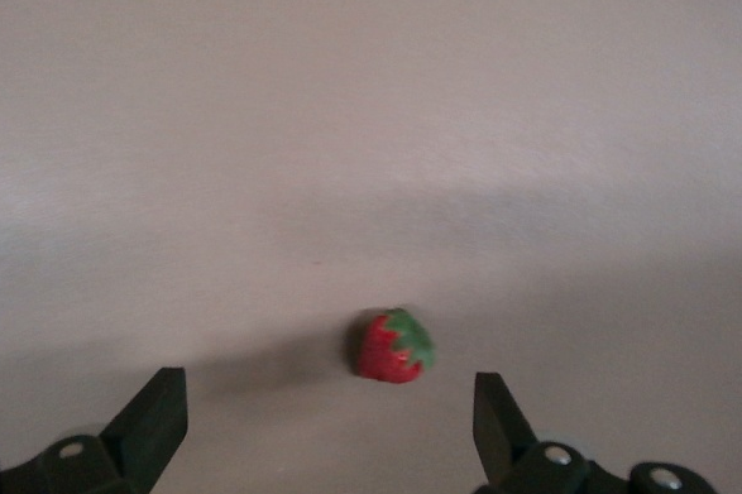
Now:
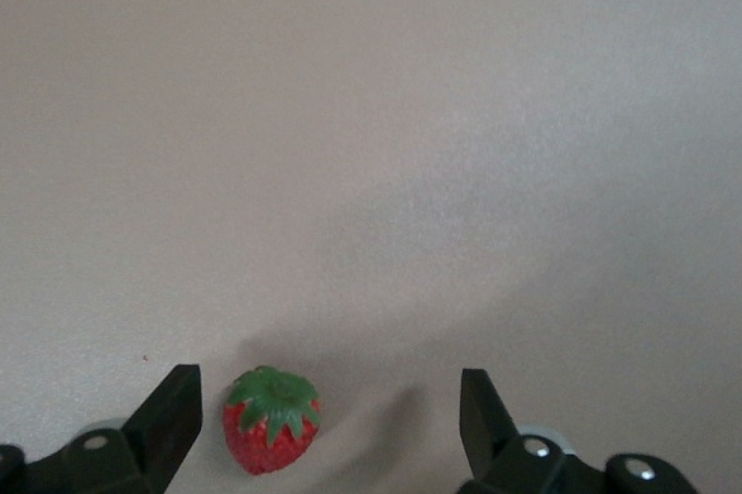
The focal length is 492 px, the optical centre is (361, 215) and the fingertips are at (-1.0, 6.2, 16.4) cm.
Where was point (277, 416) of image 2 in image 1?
[416, 351]
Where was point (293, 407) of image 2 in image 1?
[426, 350]
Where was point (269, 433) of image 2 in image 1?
[408, 361]
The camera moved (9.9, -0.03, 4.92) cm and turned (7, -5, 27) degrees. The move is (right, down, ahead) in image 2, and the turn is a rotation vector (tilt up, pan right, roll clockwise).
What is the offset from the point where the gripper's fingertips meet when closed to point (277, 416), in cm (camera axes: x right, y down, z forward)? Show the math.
Same point in image 1: (416, 351)
Lens distortion: small
With the camera's turn undone = (416, 351) rotated by (-7, 5, -27) degrees = (535, 366)
Parallax in x = 535 - 277 = 258 px
Pixels from centre = 535 - 361 = 174 px
Depth = (focal length × move right - pixels from centre × move ahead) / parallax = (492 × 9.9 - 174 × 4.92) / 258 = (4870.8 - 856.08) / 258 = 4014.72 / 258 = 15.6 cm
Right of the camera = (x - centre x) × depth / focal length = (277 - 361) × 15.6 / 492 = -2.7 cm
Down from the camera = (y - centre y) × depth / focal length = (416 - 215) × 15.6 / 492 = 6.4 cm
Offset = (right, down, depth) - fingertips = (-2.7, 6.4, 15.6) - (-1.0, 6.2, 16.4) = (-1.7, 0.2, -0.8) cm
Would the fingertips close on that exact spot? yes
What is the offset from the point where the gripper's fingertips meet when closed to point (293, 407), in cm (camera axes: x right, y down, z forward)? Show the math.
Same point in image 1: (426, 350)
Lens distortion: small
With the camera's turn undone = (426, 350) rotated by (-7, 5, -27) degrees = (544, 361)
Parallax in x = 544 - 293 = 251 px
Pixels from centre = 544 - 361 = 183 px
Depth = (focal length × move right - pixels from centre × move ahead) / parallax = (492 × 9.9 - 183 × 4.92) / 251 = (4870.8 - 900.36) / 251 = 3970.44 / 251 = 15.8 cm
Right of the camera = (x - centre x) × depth / focal length = (293 - 361) × 15.8 / 492 = -2.2 cm
Down from the camera = (y - centre y) × depth / focal length = (407 - 215) × 15.8 / 492 = 6.2 cm
Offset = (right, down, depth) - fingertips = (-2.2, 6.2, 15.8) - (-1.0, 6.2, 16.4) = (-1.2, 0.0, -0.6) cm
Would the fingertips close on that exact spot? yes
